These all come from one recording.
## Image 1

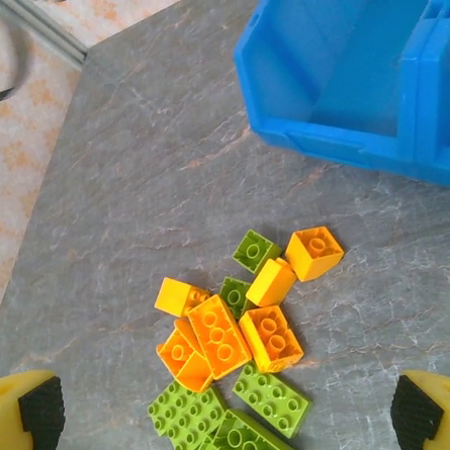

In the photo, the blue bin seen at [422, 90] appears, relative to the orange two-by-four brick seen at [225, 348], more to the right.
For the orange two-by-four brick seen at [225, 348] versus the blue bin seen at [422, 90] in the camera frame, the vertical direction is down.
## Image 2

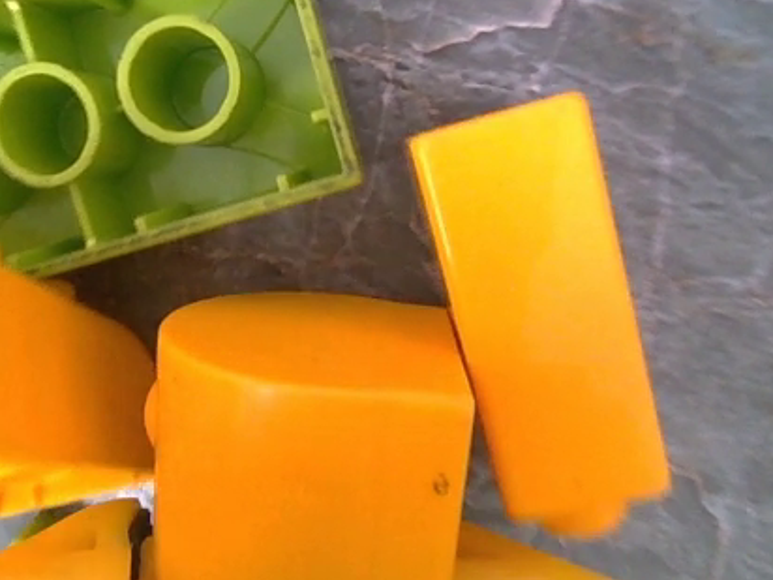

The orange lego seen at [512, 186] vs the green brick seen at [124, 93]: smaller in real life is the orange lego.
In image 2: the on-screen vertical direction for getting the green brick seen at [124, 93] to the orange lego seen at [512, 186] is down
